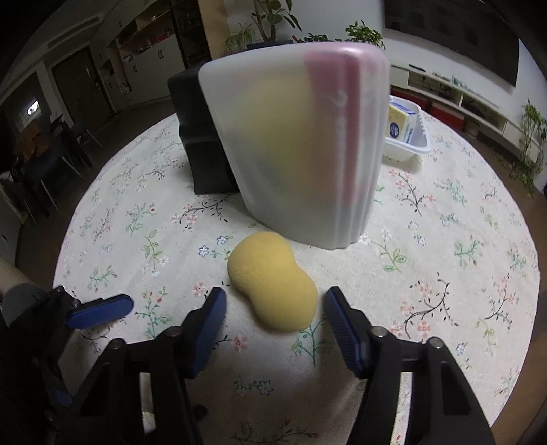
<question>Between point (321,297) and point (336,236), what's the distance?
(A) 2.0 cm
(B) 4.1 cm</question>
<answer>B</answer>
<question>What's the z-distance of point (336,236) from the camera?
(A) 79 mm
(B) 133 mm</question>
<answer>B</answer>
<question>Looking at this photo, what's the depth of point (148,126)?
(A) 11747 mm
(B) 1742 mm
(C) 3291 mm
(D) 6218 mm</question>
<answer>B</answer>
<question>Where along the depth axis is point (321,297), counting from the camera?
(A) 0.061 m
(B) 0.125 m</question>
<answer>B</answer>
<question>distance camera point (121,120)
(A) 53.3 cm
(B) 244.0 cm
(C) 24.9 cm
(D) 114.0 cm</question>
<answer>B</answer>
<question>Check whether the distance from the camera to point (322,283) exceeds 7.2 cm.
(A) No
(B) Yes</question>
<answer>B</answer>
